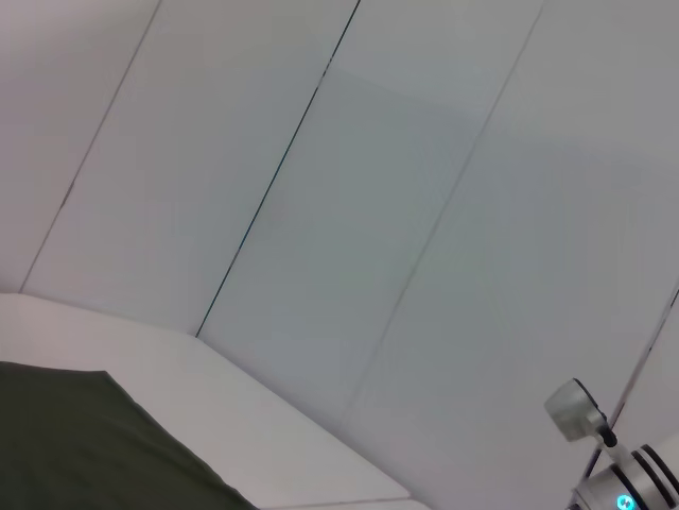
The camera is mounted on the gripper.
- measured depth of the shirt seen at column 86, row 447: 61.2 centimeters
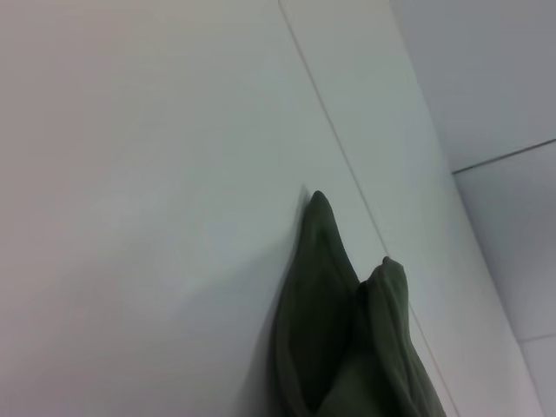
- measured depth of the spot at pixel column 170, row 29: 22.6 centimeters
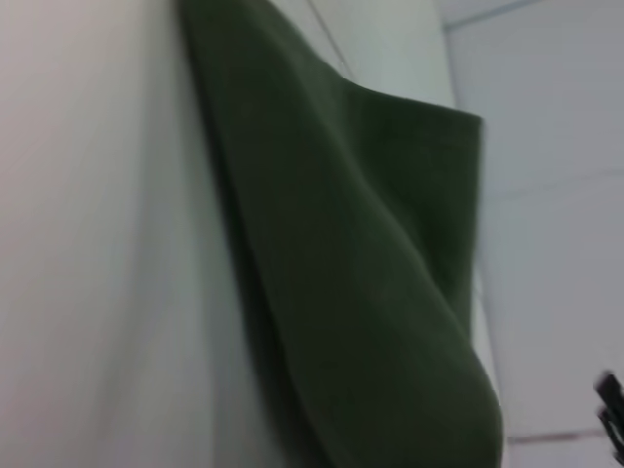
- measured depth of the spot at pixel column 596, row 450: 74.7 centimeters
